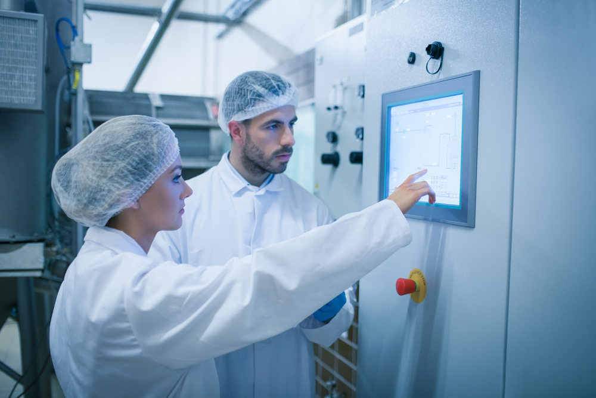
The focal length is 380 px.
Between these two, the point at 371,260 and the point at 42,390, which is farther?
the point at 42,390

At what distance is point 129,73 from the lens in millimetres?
4598

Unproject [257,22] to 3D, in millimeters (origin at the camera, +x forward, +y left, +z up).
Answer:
(3453, 369, 1588)

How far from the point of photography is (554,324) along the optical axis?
68 cm

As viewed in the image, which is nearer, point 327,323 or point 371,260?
point 371,260

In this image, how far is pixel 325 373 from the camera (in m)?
1.99

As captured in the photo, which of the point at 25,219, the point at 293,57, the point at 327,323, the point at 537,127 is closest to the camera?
the point at 537,127

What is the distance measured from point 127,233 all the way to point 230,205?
43cm

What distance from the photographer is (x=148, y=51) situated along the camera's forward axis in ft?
10.4

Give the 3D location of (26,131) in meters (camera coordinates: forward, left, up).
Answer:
(1.53, 1.08, 0.27)

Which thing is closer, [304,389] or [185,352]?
[185,352]

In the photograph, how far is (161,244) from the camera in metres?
1.15

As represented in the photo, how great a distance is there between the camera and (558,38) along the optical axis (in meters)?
0.65

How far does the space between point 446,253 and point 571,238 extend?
10.5 inches

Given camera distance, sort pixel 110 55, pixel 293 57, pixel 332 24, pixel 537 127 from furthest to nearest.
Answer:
pixel 110 55, pixel 293 57, pixel 332 24, pixel 537 127

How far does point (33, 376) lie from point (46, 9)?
1.63 metres

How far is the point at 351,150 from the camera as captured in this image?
1.55 meters

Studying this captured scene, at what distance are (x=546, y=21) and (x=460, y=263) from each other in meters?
0.49

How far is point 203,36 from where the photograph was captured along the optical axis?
4516 millimetres

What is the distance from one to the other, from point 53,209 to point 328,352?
1466mm

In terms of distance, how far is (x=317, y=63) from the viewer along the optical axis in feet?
5.82

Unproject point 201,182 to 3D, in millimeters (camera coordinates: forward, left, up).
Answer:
(1311, 332, 55)

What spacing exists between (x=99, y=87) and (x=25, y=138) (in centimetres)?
336
